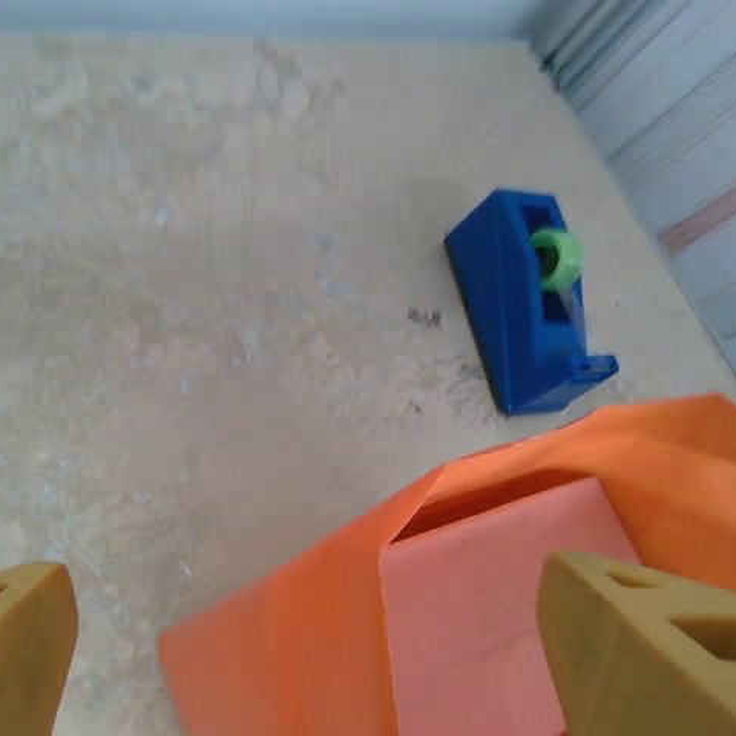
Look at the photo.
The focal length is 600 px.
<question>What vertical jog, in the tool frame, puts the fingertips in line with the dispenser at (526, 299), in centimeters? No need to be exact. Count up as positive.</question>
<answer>-7</answer>
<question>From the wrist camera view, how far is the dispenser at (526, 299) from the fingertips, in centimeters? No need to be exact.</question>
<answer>35</answer>
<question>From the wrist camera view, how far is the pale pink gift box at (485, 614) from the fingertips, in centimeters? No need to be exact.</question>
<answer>12</answer>
